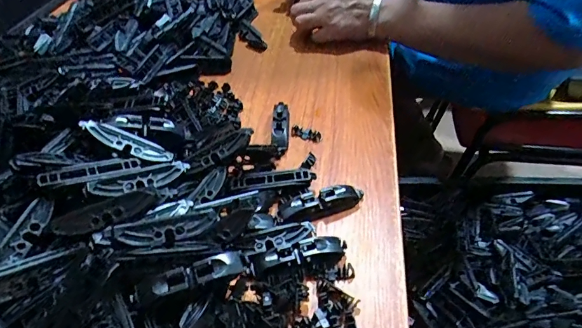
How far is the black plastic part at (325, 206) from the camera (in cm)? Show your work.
Edges: (278, 216), (362, 191)
Real span ≈ 7.9 cm
Apparent span = √((362 − 278)² + (216 − 191)²) = 88 px
Focal length ≈ 400 px
Depth = focal length × real span ÷ apparent span = 400 × 7.9 ÷ 88 = 35.9 cm
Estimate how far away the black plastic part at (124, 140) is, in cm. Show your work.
Edges: (78, 123), (172, 160)
Real span ≈ 8.8 cm
Apparent span = √((172 − 78)² + (160 − 123)²) = 101 px
Depth = focal length × real span ÷ apparent span = 400 × 8.8 ÷ 101 = 34.9 cm
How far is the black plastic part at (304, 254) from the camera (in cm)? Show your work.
Edges: (252, 260), (346, 245)
Real span ≈ 7.6 cm
Apparent span = √((346 − 252)² + (260 − 245)²) = 95 px
Depth = focal length × real span ÷ apparent span = 400 × 7.6 ÷ 95 = 32.0 cm
